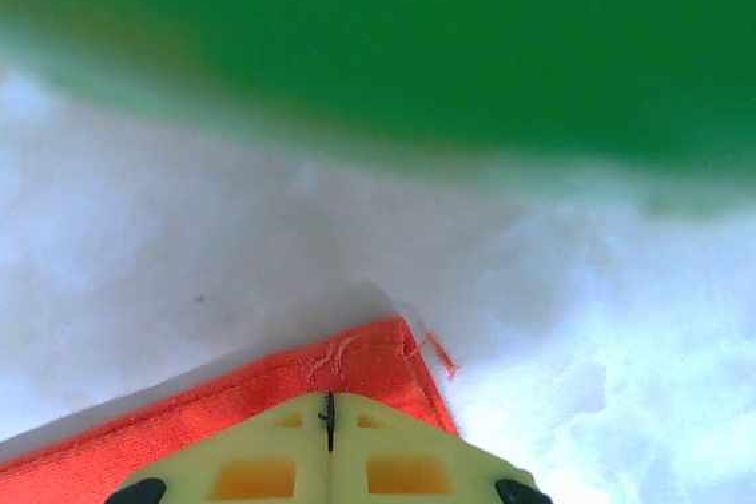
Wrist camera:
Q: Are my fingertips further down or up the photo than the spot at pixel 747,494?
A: up
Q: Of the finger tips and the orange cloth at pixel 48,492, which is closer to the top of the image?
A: the finger tips
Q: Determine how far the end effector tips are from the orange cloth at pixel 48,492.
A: 2.4 in
